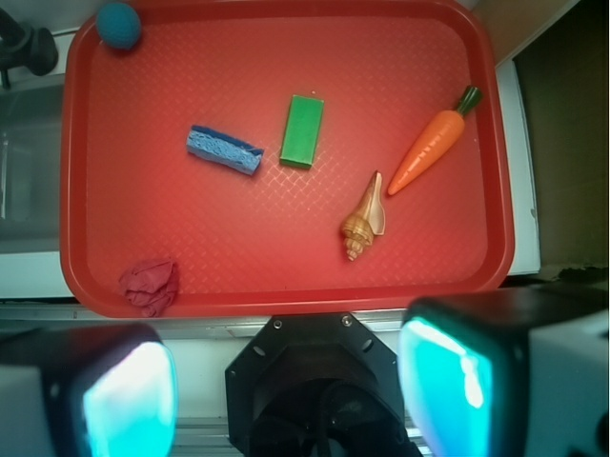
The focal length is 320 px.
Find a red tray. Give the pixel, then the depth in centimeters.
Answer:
(190,218), 29.4 centimeters

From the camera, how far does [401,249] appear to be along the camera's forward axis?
0.295m

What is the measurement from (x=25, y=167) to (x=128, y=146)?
4.65 inches

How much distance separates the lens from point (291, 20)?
30.8 centimetres

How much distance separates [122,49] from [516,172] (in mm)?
415

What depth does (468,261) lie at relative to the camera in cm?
29.5

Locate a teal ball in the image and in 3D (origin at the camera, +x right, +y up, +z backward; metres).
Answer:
(119, 24), at (-0.159, 0.196, -0.275)

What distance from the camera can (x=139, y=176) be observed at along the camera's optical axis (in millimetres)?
296

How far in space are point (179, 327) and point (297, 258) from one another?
12.8 centimetres

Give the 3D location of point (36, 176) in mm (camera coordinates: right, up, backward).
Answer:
(-258, 58, -302)

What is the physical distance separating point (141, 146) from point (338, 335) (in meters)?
0.255

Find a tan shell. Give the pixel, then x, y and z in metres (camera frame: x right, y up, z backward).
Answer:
(366, 218), at (0.067, 0.013, -0.274)

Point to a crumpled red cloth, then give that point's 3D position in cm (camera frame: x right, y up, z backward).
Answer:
(150, 284), at (-11.9, -4.4, -26.5)

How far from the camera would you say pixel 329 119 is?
11.89 inches

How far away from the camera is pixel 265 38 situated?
30.6 centimetres

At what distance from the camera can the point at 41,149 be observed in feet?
0.995

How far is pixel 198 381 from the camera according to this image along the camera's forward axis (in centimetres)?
29.1

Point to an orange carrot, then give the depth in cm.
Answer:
[435, 149], 28.5 cm

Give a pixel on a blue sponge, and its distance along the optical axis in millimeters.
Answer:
[224,149], 279 millimeters

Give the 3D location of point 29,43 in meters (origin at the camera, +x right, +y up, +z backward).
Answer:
(-0.257, 0.187, -0.274)
